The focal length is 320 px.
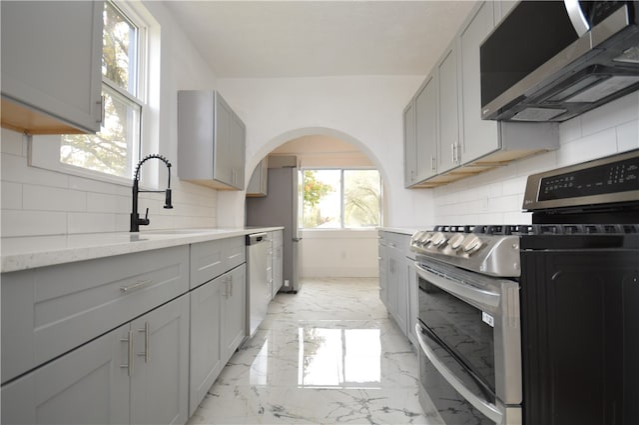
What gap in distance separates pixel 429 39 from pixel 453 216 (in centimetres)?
171

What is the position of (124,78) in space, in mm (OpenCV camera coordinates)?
(-1383, -948, 2264)

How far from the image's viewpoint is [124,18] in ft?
7.41

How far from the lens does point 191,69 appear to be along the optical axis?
311 centimetres

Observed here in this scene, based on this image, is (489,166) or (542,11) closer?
(542,11)

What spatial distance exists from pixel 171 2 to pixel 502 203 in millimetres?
2956

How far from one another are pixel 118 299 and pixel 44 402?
0.98 ft

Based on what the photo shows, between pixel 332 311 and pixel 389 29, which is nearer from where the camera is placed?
pixel 389 29

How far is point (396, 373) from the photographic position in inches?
82.9

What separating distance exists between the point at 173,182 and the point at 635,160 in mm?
2874

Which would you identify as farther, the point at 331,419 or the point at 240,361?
the point at 240,361

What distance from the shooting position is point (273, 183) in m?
4.83

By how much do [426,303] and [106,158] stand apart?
6.72 ft

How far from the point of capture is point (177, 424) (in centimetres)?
133

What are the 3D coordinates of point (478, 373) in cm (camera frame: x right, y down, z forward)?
(54, 55, 109)

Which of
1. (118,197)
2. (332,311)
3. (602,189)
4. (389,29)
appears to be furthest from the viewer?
(332,311)

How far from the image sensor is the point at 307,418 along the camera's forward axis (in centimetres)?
163

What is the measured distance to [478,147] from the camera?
76.5 inches

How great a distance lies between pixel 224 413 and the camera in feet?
5.44

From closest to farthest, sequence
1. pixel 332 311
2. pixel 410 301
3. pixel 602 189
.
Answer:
pixel 602 189, pixel 410 301, pixel 332 311

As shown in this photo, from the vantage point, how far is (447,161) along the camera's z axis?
244 cm

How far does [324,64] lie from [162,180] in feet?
6.96

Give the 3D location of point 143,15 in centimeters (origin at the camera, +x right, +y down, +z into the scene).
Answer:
(-131, -146, 237)
